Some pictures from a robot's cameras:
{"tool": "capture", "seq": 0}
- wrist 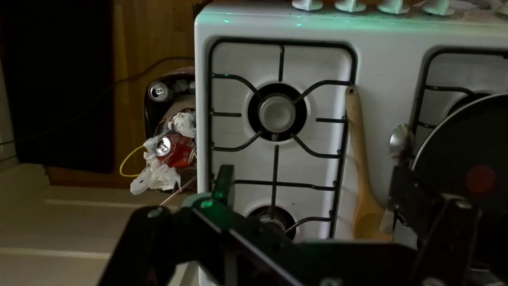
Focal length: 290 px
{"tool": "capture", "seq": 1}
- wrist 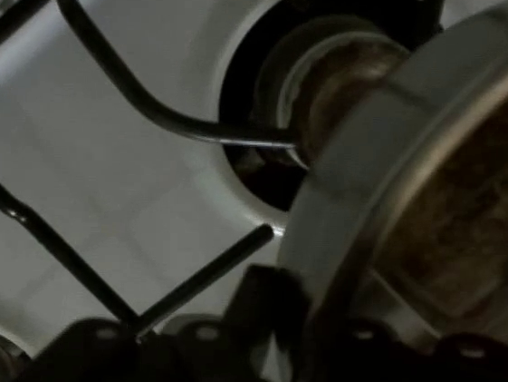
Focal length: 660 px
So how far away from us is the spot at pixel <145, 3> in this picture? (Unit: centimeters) Its depth is about 24.8 cm.
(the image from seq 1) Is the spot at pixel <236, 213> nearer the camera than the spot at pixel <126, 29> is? no
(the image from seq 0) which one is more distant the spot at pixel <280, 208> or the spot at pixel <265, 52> The spot at pixel <280, 208> sits farther back.
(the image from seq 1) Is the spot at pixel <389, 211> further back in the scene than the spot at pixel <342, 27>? no
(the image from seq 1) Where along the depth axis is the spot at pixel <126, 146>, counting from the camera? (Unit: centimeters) The spot at pixel <126, 146> sits about 26.8 cm away.
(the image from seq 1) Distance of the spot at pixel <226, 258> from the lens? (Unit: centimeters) I'd say 26.9 cm.
